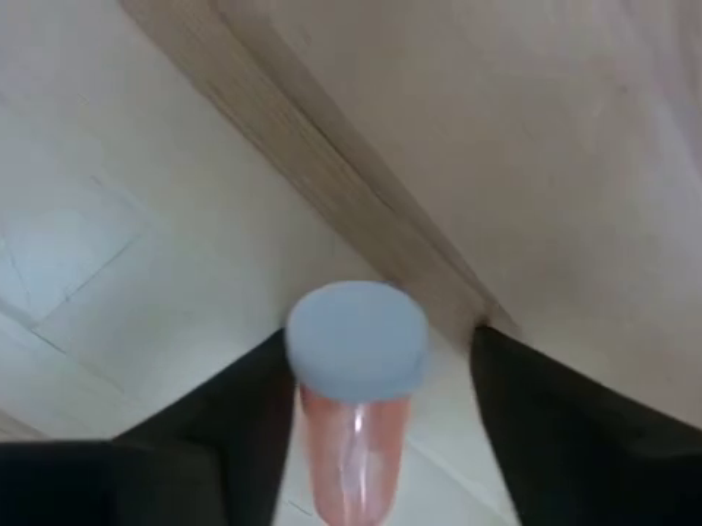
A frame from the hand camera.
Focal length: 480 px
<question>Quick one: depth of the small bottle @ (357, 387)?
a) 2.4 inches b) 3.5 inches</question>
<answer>b)</answer>
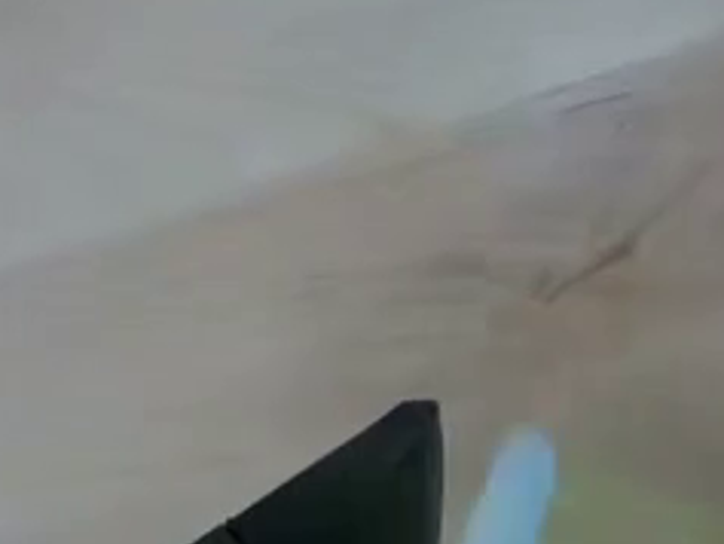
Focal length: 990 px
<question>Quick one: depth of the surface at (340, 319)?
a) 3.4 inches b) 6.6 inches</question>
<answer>b)</answer>
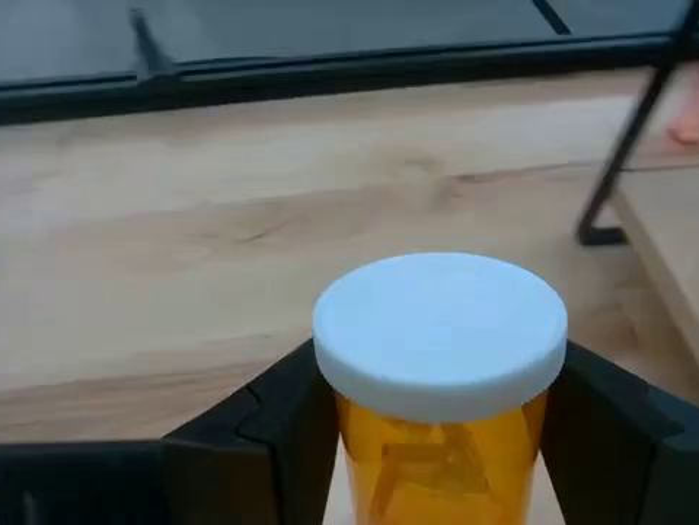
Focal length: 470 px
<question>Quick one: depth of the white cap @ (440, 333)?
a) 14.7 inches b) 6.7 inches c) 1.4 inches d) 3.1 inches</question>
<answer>d)</answer>
